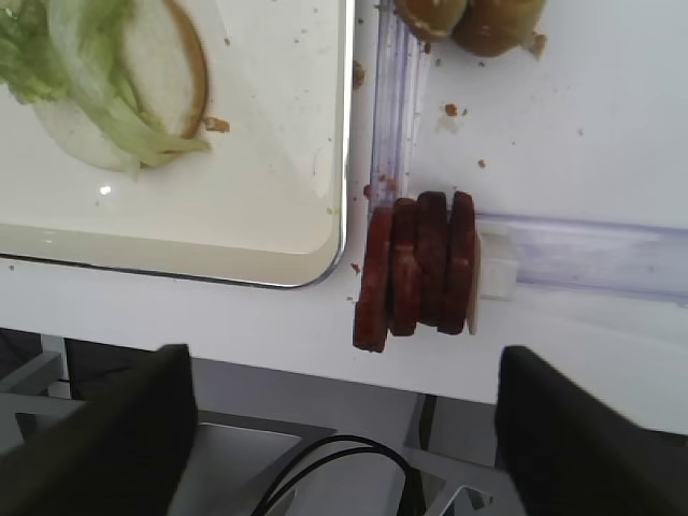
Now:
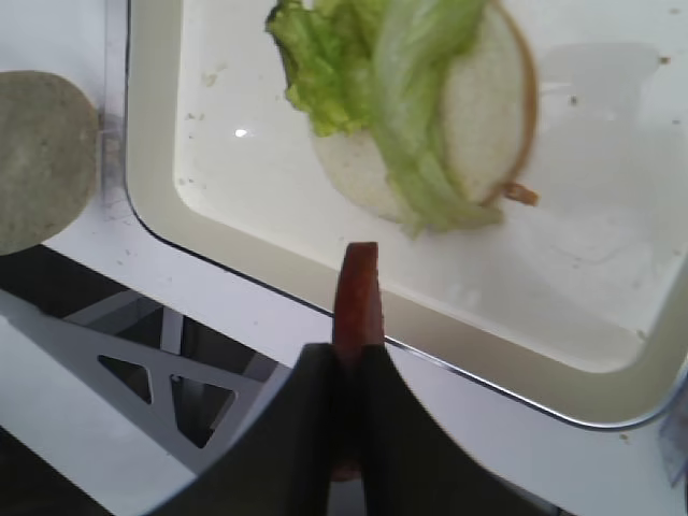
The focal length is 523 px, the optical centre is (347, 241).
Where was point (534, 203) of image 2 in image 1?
[228, 130]
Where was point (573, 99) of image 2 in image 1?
[226, 40]
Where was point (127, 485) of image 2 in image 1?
out of view
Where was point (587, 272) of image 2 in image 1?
[281, 173]
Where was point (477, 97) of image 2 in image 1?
[149, 51]
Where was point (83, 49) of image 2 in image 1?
out of view
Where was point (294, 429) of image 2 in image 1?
on the gripper
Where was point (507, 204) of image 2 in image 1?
[209, 135]
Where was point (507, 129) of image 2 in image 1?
[179, 71]
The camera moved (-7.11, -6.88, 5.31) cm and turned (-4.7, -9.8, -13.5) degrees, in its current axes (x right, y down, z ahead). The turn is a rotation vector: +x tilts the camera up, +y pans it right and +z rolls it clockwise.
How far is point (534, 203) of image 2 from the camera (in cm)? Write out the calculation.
Same point in image 1: (228, 130)
Lens distortion: small
With the camera's turn undone = (228, 130) rotated by (4.7, 9.8, 13.5) degrees = (351, 73)
Parallax in x = 351 - 534 = -183 px
Pixels from centre = 351 - 347 = 4 px
Depth = (focal length · move right - pixels from centre · move ahead) / parallax = (523 · (-7.11) - 4 · 5.31) / (-183) = (-3718.53 - 21.24) / (-183) = -3739.77 / (-183) = 20.4 cm
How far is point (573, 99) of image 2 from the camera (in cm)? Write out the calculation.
Same point in image 1: (226, 40)
Lens distortion: small
With the camera's turn undone = (226, 40) rotated by (4.7, 9.8, 13.5) degrees = (370, -20)
Parallax in x = 370 - 573 = -203 px
Pixels from centre = 370 - 347 = 23 px
Depth = (focal length · move right - pixels from centre · move ahead) / parallax = (523 · (-7.11) - 23 · 5.31) / (-203) = (-3718.53 - 122.13) / (-203) = -3840.66 / (-203) = 18.9 cm
